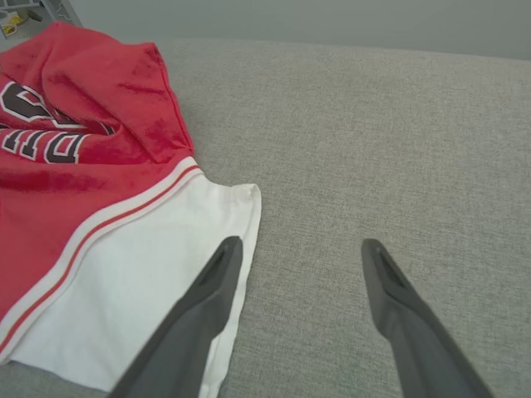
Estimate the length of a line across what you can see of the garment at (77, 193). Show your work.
True span ≈ 22.0 cm
Opposite edges: (36, 365), (115, 41)
Span in pixels = √((115 - 36)² + (365 - 41)²) = 333 px
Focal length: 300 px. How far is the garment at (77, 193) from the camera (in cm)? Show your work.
Depth = focal length · true span / span in pixels = 300 · 22.0 / 333 = 19.8 cm
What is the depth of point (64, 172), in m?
0.205
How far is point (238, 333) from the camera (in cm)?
15.8
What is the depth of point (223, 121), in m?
0.254
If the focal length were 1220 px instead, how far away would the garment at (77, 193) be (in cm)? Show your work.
Depth = focal length · true span / span in pixels = 1220 · 22.0 / 333 = 80.6 cm
